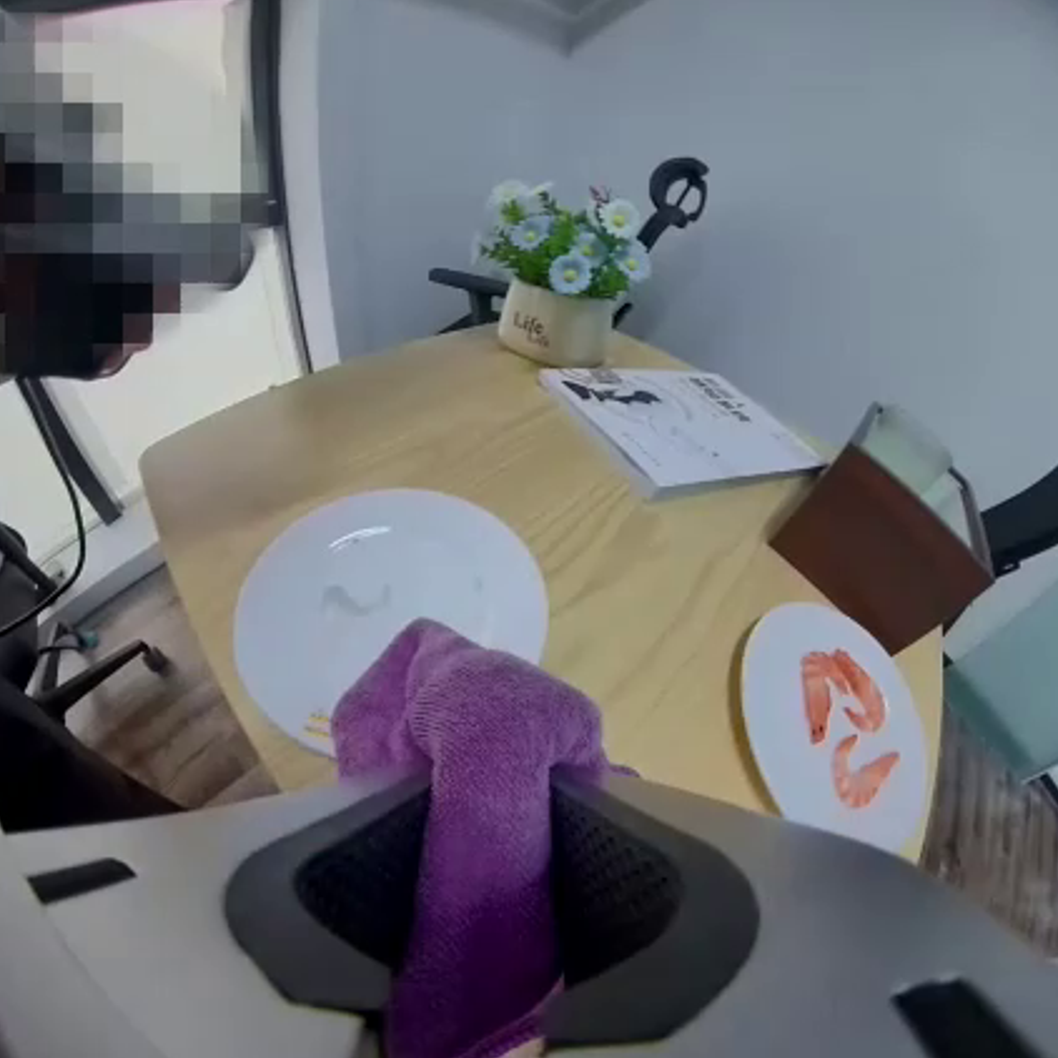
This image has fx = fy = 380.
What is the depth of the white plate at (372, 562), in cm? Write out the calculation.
Physical span ≈ 15.9 cm
Edges: (239, 668), (522, 542)
Apparent span = √((522 − 239)² + (668 − 542)²) = 310 px
Depth = focal length × physical span ÷ apparent span = 380 × 15.9 ÷ 310 = 19.5 cm
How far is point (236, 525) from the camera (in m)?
0.212
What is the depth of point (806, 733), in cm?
16.4
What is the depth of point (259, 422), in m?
0.279
